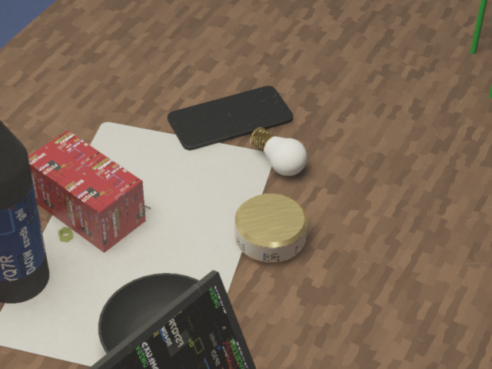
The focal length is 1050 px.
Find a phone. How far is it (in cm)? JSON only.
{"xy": [229, 118], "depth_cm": 137.9}
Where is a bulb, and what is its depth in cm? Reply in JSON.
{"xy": [280, 151], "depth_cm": 128.6}
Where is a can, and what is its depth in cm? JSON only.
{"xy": [270, 227], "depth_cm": 120.6}
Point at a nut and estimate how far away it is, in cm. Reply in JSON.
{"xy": [65, 231], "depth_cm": 124.0}
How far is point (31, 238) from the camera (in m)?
1.118
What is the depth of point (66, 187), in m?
1.198
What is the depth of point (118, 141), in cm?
135.7
